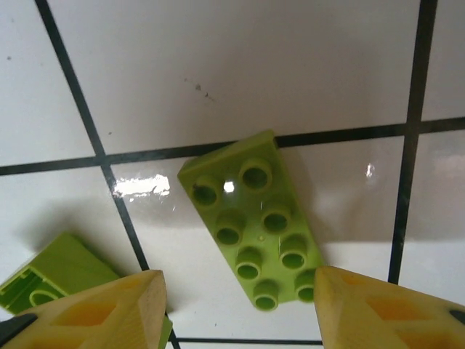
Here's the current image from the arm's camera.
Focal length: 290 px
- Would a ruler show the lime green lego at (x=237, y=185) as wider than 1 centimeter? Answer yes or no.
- Yes.
